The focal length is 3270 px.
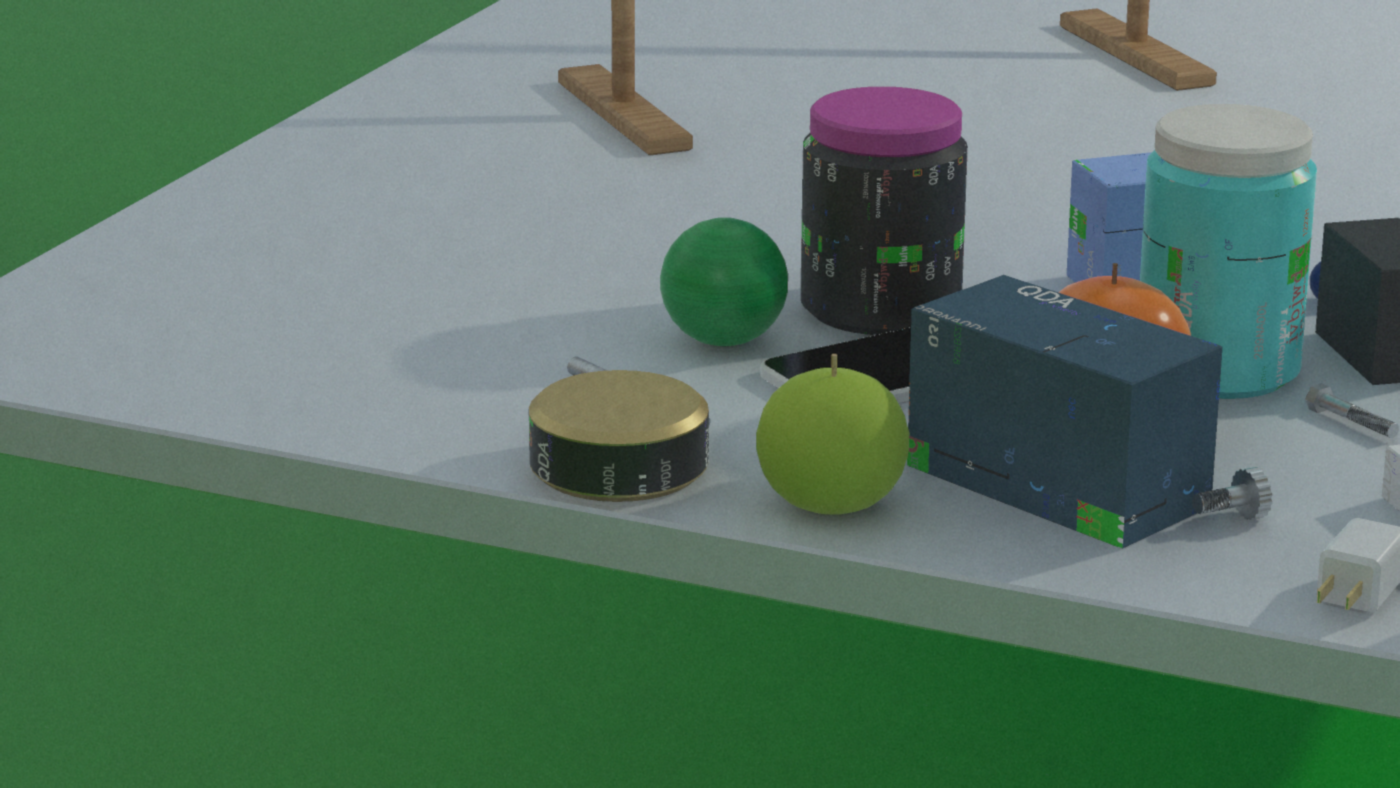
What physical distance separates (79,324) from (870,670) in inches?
43.41

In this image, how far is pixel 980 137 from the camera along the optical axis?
6.658ft

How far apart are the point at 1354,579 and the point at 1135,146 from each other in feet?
2.131

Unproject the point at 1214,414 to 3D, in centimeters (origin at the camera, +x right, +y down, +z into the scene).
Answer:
(23.5, 0.9, 149.5)

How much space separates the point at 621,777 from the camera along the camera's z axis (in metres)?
2.521

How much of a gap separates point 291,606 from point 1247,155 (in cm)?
138.9

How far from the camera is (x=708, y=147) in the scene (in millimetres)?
2009

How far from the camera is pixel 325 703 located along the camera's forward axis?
2.632 metres

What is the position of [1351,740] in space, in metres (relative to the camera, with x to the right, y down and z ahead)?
(0.514, 0.273, 2.581)

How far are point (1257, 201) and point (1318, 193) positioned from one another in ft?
1.162

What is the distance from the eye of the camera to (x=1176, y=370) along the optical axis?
4.801ft

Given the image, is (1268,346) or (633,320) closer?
(1268,346)

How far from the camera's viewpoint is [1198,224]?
63.06 inches

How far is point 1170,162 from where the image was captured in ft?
5.275

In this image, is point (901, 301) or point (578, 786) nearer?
point (901, 301)

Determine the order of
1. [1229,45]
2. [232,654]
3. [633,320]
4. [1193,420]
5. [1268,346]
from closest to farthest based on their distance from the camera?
1. [1193,420]
2. [1268,346]
3. [633,320]
4. [1229,45]
5. [232,654]

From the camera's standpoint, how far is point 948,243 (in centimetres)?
170.7

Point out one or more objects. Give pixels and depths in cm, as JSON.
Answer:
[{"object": "box", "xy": [1362, 296], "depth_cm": 165.7}, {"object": "plug", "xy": [1360, 566], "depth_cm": 140.4}]
